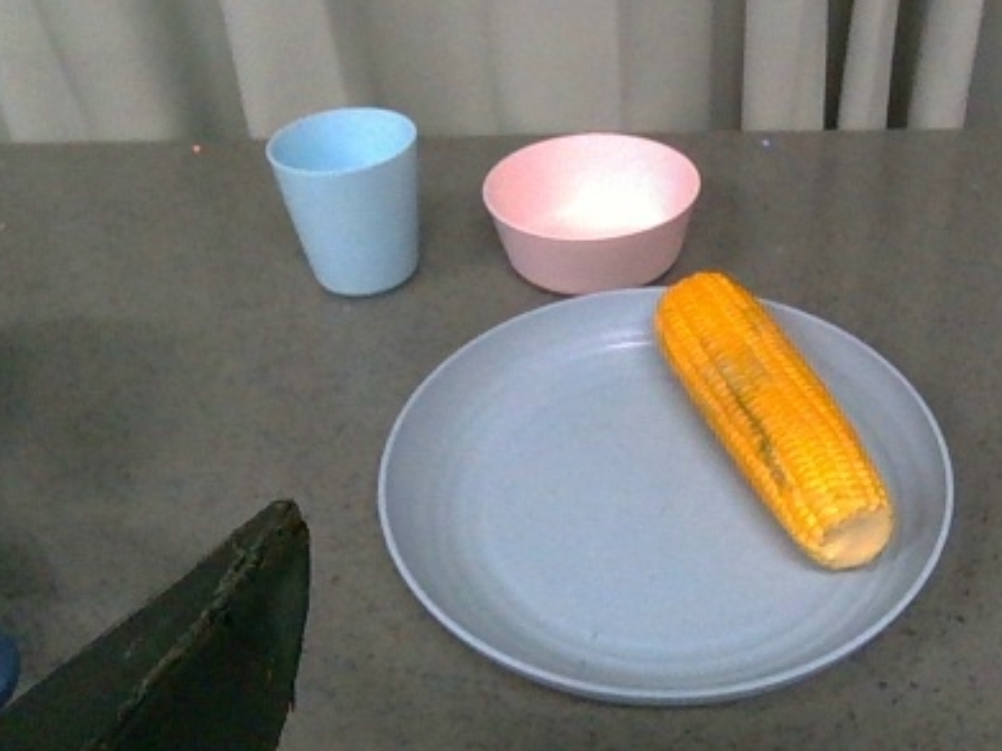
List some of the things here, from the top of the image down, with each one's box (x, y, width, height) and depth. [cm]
1. light blue cup: [266, 107, 153, 189], 49.9 cm
2. pink bowl: [483, 133, 217, 161], 60.8 cm
3. yellow corn cob: [654, 273, 241, 297], 42.0 cm
4. gray plate: [378, 289, 575, 416], 42.2 cm

